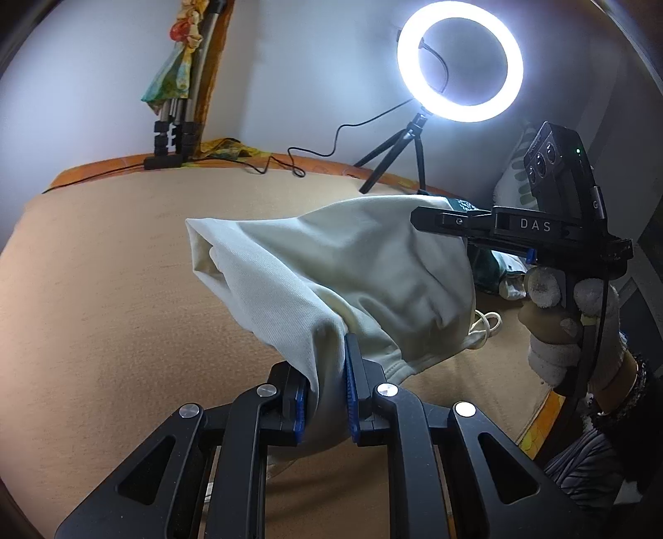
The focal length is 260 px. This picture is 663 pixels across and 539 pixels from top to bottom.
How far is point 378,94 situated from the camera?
436 mm

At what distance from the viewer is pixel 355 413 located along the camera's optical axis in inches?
2.86

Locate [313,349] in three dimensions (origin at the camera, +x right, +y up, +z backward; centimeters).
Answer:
(-0.5, -2.7, -9.0)

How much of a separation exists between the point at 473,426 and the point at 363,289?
4.71 inches

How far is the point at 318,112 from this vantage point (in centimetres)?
43.7

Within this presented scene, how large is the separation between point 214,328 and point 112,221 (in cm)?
20.4

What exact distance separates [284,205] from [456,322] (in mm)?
263

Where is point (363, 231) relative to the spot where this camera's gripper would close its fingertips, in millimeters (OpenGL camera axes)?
(26, 66, -48)

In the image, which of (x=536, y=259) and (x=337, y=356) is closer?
(x=337, y=356)

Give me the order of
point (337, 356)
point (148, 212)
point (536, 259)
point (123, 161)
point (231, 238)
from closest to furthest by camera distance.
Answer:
point (337, 356) → point (231, 238) → point (536, 259) → point (148, 212) → point (123, 161)

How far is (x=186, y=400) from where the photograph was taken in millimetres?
143

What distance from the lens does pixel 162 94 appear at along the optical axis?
0.822 ft

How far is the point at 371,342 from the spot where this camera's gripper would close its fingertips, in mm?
29

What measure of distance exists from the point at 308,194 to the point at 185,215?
0.623 ft

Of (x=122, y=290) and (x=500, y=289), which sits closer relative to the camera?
(x=122, y=290)

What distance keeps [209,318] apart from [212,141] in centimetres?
37.2

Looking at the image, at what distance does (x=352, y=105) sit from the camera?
44.4cm

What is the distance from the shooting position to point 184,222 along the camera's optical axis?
0.854 ft

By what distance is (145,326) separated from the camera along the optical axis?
0.17 meters

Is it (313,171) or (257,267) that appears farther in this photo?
(313,171)

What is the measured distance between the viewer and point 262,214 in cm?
31.3

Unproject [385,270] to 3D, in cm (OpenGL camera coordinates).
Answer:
(4.1, 0.4, -17.8)

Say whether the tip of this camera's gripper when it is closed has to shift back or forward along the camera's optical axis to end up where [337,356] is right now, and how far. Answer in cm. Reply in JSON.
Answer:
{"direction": "back", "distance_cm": 3.3}

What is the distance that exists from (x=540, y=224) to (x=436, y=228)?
0.262ft

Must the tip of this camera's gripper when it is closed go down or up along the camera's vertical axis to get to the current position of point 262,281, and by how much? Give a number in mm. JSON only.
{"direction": "up", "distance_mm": 32}

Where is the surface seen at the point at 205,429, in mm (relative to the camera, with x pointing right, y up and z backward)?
(-37, -47, -61)

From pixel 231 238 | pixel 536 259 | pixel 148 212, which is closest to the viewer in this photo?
pixel 231 238
